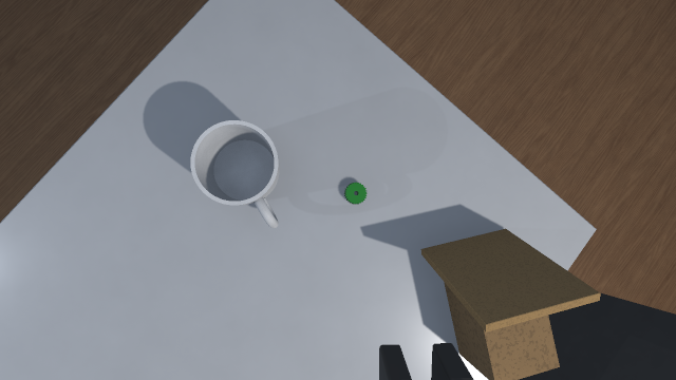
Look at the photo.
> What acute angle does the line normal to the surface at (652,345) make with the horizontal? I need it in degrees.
~0°
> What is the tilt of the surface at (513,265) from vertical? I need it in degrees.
~22°
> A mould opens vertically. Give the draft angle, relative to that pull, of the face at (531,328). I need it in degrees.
~90°
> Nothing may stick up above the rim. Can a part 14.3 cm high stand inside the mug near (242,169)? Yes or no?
No
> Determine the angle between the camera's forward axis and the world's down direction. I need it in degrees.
~8°
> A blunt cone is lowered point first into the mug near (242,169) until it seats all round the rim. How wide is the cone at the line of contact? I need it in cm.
~7.4 cm
